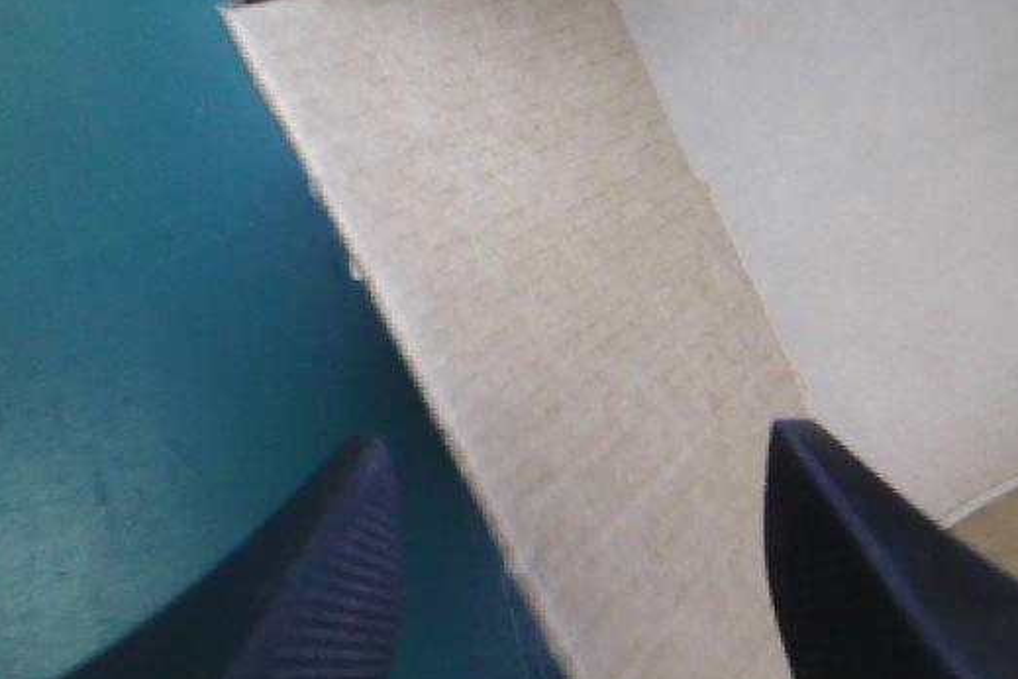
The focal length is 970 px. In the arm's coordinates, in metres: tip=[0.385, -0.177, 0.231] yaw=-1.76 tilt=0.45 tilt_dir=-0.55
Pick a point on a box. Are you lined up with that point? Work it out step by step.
Box: at (703, 132)
Where the gripper would land: (483, 391)
Gap right in the picture ≈ 0.065 m
Gap up in the picture ≈ 0.072 m
Picture right, in the arm's axes = (cos(yaw), sin(yaw)) = (cos(-1.76), sin(-1.76)) = (-0.188, -0.982)
Picture up, in the arm's axes = (-sin(yaw), cos(yaw)) = (0.982, -0.188)
Move = gap right · picture right + gap up · picture up = 0.065 · (-0.188, -0.982) + 0.072 · (0.982, -0.188) = (0.058, -0.077) m
Goal = tip + move = (0.385, -0.177) + (0.058, -0.077) = (0.443, -0.254) m
Distance to move = √(0.058² + (-0.077)²) = 0.096 m
Lined up (within 0.02 m)? 0.096 ≥ 0.02, so no
